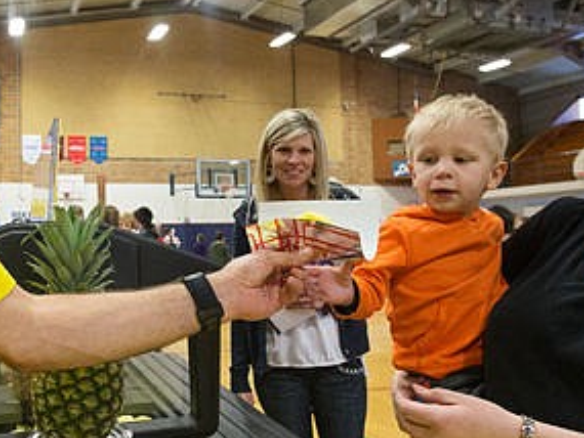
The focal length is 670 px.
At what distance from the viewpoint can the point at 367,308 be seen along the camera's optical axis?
165cm

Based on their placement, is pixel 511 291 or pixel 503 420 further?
pixel 511 291

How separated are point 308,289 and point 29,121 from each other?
12.7m

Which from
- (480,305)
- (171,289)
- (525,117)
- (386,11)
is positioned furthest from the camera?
(525,117)

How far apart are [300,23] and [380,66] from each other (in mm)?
2654

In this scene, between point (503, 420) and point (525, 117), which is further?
point (525, 117)

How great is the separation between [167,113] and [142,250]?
13189 mm

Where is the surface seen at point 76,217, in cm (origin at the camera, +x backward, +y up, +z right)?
(-125, 0, -42)

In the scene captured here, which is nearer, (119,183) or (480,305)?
(480,305)

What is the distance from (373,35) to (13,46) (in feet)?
23.4

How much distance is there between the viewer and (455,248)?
1.62 metres

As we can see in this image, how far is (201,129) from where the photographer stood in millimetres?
14559

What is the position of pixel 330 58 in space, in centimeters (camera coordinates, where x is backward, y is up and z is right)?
(-1614, 377, 80)

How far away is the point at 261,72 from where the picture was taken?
15272 mm

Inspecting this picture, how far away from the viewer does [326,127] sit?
1550 cm

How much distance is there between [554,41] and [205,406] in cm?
1545

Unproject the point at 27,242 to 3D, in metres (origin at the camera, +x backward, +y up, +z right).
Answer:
(-1.41, -0.05, -0.59)

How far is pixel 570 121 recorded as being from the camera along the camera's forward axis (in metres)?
17.8

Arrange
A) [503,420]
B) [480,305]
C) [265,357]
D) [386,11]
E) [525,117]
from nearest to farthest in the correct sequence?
[503,420] < [480,305] < [265,357] < [386,11] < [525,117]

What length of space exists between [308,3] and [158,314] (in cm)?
1214

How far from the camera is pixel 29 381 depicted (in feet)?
3.93

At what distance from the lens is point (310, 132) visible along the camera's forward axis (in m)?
2.61

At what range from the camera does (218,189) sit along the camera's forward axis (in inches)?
567
